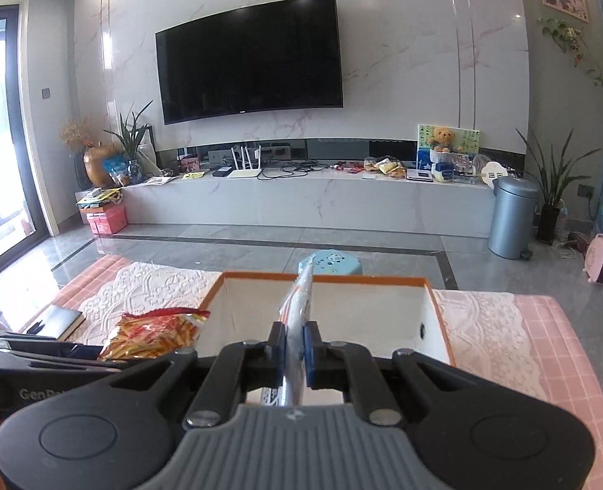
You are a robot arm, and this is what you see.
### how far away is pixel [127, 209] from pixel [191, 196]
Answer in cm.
60.2 centimeters.

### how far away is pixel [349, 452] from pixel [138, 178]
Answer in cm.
232.9 centimeters.

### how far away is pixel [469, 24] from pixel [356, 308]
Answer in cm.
183.0 centimeters.

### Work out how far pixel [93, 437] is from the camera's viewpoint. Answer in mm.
40 millimeters.

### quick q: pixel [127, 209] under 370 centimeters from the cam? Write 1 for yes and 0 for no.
1

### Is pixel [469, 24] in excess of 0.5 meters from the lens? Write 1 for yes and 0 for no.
1

